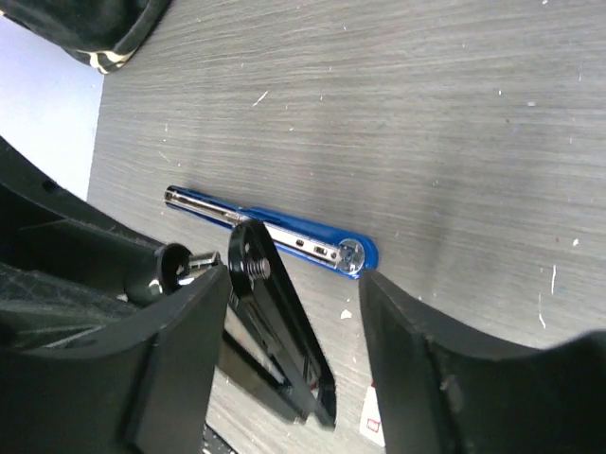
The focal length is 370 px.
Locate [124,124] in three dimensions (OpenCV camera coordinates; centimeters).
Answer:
(-28.1, -17.4, 60.0)

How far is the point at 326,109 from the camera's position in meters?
0.340

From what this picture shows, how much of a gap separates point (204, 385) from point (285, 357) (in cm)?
6.6

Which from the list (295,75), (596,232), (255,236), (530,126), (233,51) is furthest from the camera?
(233,51)

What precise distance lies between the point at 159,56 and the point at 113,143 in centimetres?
17.5

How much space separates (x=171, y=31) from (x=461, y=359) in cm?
58.8

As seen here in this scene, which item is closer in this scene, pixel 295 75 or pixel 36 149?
pixel 295 75

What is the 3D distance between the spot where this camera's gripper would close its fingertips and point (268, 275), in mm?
14

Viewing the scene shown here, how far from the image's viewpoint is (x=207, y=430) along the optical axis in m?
0.427

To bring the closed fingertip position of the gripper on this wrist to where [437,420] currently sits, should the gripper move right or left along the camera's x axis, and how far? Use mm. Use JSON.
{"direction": "right", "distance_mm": 28}

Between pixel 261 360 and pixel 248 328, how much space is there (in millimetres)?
30

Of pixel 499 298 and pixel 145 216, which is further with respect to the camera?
pixel 145 216

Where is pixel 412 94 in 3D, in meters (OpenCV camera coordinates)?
(0.089, -0.106, 0.287)

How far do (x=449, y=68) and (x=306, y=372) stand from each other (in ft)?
0.764

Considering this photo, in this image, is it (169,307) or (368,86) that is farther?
(368,86)

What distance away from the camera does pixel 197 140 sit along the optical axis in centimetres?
46.7

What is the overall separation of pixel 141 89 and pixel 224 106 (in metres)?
0.216

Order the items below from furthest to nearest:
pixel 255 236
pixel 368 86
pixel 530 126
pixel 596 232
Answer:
pixel 368 86 → pixel 530 126 → pixel 596 232 → pixel 255 236

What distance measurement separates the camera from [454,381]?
6.0 cm

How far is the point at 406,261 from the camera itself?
0.284 meters

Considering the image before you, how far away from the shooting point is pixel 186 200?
16.91 inches

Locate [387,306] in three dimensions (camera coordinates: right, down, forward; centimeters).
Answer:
(2.5, 2.1, 10.3)

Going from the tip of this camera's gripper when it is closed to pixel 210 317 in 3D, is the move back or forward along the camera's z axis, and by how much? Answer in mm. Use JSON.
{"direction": "back", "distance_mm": 29}

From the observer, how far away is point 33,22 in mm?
525

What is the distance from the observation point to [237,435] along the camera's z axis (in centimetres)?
39.6

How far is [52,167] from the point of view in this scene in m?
0.682

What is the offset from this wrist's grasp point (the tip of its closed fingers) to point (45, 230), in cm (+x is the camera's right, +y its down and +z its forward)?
(-11.0, -1.8, 1.5)
